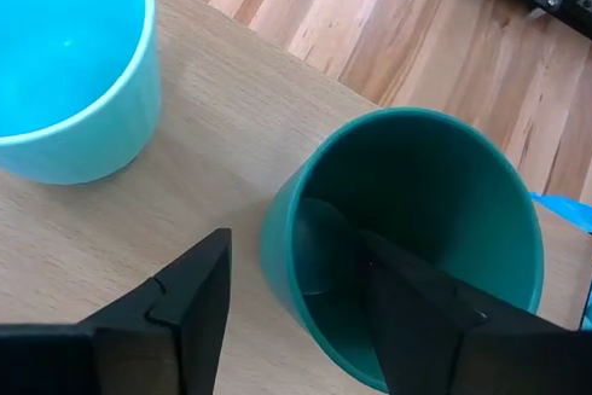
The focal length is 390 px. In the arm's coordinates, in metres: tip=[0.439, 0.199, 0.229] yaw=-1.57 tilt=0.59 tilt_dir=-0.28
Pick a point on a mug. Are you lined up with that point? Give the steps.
Mug: at (18, 69)
Going straight down, the gripper lands at: (250, 257)
Offset right in the picture ≈ -0.114 m
Offset up in the picture ≈ 0.088 m
Picture right, in the arm's axes = (cos(yaw), sin(yaw)) = (cos(-1.57), sin(-1.57)) = (0.001, -1.000)
Picture up, in the arm's axes = (-sin(yaw), cos(yaw)) = (1.000, 0.001)
Move = offset right × picture right + offset up × picture up = -0.114 × (0.001, -1.000) + 0.088 × (1.000, 0.001) = (0.088, 0.114) m
Goal = tip + move = (0.439, 0.199) + (0.088, 0.114) = (0.527, 0.313) m
Distance to move = √(0.088² + 0.114²) = 0.144 m
Lined up (within 0.02 m)? 0.144 ≥ 0.02, so no
